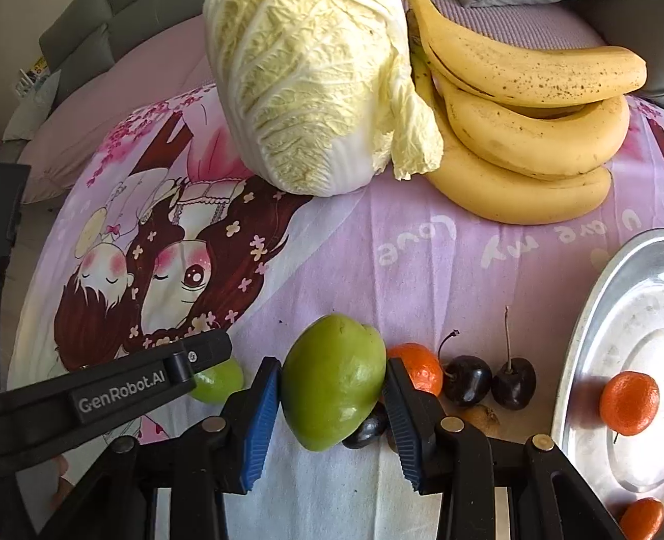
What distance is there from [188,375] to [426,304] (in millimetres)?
136

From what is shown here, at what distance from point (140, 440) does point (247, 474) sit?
200 millimetres

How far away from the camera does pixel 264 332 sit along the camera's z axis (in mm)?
200

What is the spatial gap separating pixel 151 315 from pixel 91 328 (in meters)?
0.095

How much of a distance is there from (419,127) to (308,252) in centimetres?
11.6

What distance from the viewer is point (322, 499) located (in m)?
0.148

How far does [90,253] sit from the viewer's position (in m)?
0.276

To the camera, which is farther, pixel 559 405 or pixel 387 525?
pixel 387 525

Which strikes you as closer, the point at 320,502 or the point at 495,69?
the point at 495,69

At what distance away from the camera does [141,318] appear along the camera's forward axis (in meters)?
0.237

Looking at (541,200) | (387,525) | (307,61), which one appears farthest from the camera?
(541,200)

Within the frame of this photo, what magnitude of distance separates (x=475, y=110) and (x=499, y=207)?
63 millimetres

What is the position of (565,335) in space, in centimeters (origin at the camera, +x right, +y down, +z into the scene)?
(14.1, 3.8, 14.7)

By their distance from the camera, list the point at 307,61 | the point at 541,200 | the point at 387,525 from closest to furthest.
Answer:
1. the point at 307,61
2. the point at 387,525
3. the point at 541,200

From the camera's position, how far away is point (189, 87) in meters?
0.449

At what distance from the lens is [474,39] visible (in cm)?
11.7

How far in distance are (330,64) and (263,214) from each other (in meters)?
0.146

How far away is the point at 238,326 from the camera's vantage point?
207 millimetres

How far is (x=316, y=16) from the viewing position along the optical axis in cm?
8.9

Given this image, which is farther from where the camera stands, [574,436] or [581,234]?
[581,234]

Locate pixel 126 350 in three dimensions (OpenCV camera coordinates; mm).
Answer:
(-184, 70, 229)

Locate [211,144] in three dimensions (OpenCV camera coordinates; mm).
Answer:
(-128, -135, 297)

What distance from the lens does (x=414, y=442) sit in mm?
71
